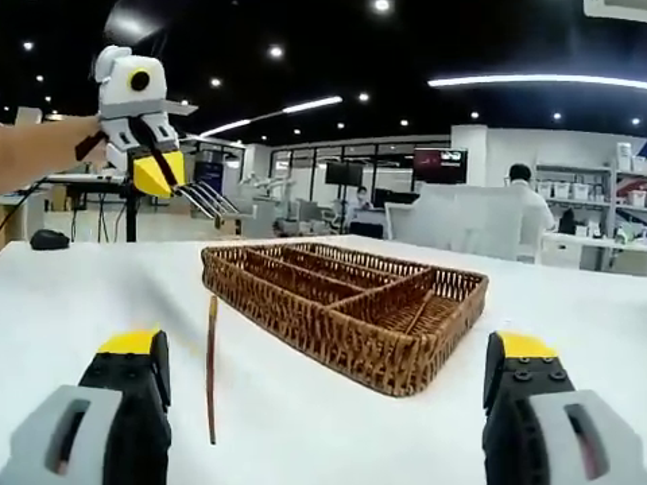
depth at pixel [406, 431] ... 16cm
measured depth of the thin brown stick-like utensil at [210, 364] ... 21cm
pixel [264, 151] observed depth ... 529cm
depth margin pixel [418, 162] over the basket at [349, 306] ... 273cm
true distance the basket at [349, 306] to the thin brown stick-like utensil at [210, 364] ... 14cm
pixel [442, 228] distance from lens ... 102cm
